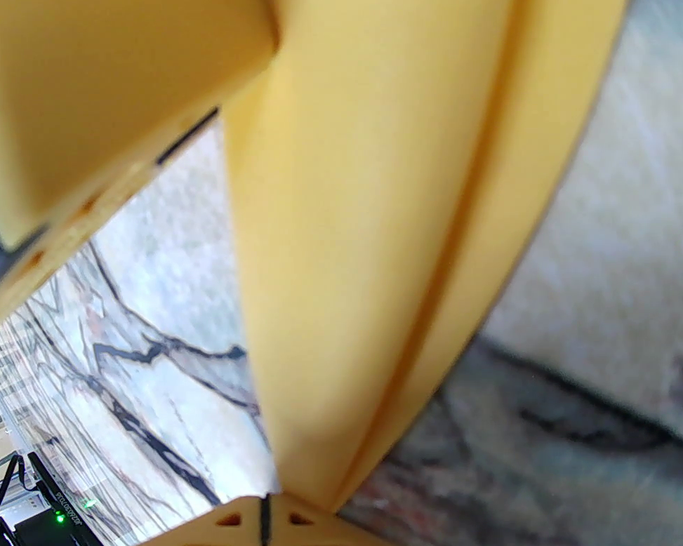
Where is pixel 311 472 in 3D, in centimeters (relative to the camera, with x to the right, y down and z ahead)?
(-0.5, 3.7, 8.1)

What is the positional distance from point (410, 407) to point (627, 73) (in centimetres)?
4.9

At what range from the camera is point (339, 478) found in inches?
3.03

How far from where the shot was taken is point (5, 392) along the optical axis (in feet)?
1.30

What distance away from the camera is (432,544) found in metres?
0.07

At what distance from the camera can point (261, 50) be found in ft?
0.17

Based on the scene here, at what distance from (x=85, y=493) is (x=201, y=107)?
31.5cm

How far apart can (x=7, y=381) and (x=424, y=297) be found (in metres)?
0.44

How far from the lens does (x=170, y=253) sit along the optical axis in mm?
88

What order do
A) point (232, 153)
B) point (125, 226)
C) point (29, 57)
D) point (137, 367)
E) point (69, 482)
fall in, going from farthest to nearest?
point (69, 482) > point (137, 367) > point (125, 226) > point (232, 153) > point (29, 57)

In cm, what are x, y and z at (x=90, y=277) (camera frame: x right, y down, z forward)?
(-7.0, 0.2, 11.9)

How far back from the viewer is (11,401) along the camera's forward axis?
0.38 m

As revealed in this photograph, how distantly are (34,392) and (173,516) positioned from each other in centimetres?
17.0

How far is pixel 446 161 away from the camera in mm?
48

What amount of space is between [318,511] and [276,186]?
0.06 meters

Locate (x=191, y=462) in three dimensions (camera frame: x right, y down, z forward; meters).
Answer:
(-0.039, 0.053, 0.117)

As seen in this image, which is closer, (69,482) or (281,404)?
(281,404)

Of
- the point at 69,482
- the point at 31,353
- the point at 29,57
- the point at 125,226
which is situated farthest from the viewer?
the point at 69,482

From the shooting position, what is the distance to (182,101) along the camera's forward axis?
42 millimetres

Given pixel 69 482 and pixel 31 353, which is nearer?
pixel 31 353

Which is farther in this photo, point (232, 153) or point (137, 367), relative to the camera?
point (137, 367)

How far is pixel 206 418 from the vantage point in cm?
10.2

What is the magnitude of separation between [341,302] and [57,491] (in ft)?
1.51
